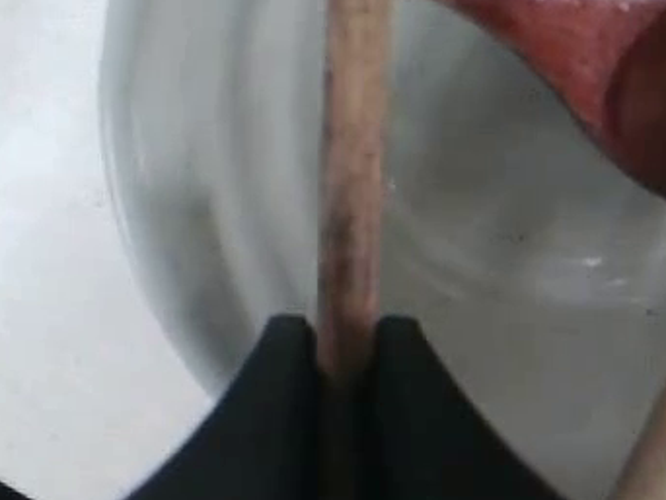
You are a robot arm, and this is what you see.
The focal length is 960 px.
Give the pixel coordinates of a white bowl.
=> (203, 166)
